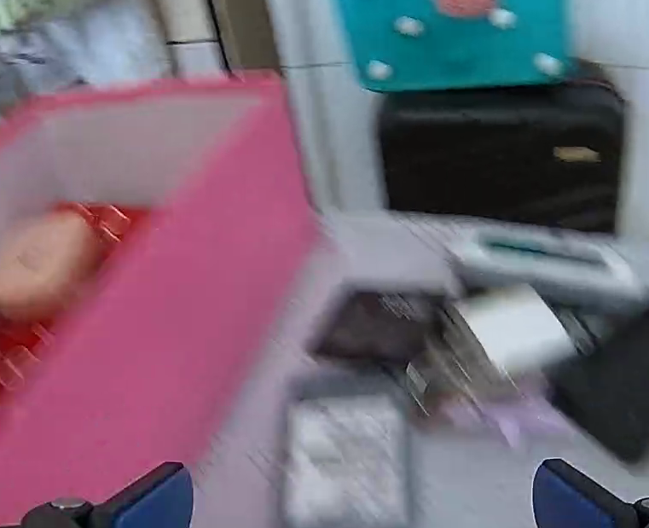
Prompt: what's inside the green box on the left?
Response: the box is pink; it holds something red and a beige item

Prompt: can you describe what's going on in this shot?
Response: it's a blurry view of a cluttered pale surface, with a big open pink box on the left holding something red and a round beige item. on the right there's a pile of mixed dark, white and clear items, with a black case and something teal behind them. two blue and black gripper fingers poke in at the bottom.

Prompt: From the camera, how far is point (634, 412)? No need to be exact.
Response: ~25 centimetres

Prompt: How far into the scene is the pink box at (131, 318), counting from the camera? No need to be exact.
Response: ~23 centimetres

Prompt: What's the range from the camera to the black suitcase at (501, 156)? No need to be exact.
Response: ~83 centimetres

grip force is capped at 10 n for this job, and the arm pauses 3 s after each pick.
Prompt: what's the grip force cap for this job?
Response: the grip force is capped at 10 n.

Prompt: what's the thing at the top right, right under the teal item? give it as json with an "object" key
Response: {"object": "black case"}

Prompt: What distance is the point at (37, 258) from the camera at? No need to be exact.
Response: ~38 centimetres

